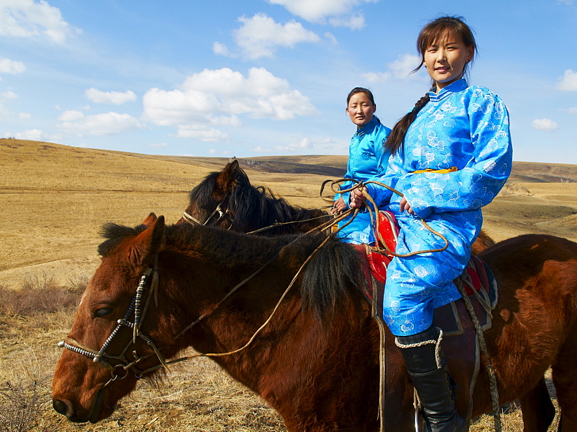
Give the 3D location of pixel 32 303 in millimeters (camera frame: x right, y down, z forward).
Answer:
(-4768, 1624, 7639)

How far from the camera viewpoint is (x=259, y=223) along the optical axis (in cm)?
524

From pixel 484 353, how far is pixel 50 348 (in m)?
5.90

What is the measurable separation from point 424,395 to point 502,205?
32.7 metres

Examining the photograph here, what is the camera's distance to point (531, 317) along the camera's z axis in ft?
8.28

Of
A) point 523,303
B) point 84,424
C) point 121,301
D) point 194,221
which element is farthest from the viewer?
point 194,221

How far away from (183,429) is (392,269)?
2653 millimetres

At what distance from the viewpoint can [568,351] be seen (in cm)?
278

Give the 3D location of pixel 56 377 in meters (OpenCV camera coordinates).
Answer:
(-1.23, 0.86, 2.16)

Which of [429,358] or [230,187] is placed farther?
[230,187]

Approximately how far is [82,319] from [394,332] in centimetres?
165

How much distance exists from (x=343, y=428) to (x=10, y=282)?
414 inches

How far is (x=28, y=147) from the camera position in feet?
161

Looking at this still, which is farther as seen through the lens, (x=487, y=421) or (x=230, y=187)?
(x=230, y=187)

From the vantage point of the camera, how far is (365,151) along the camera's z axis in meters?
4.49

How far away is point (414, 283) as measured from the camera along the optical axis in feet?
6.99

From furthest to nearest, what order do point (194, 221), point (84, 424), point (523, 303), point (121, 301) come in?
point (194, 221) > point (84, 424) > point (523, 303) > point (121, 301)

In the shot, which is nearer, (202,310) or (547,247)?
(202,310)

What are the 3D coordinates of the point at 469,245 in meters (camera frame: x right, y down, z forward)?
(1.04, 0.17, 2.27)

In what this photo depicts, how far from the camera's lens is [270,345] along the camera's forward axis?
7.37ft

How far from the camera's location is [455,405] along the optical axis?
2332mm

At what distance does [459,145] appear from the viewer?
2.33 metres

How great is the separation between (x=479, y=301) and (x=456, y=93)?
128 cm
